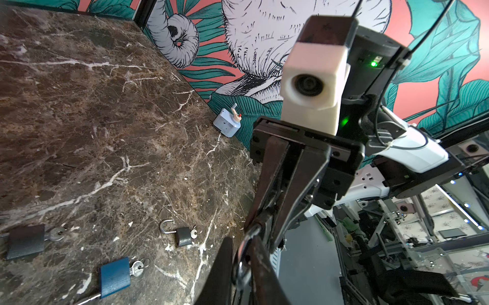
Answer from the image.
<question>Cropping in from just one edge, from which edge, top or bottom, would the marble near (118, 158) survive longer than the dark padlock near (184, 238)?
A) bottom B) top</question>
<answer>A)</answer>
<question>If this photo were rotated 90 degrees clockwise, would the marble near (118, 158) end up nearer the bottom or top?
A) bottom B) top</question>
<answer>B)</answer>
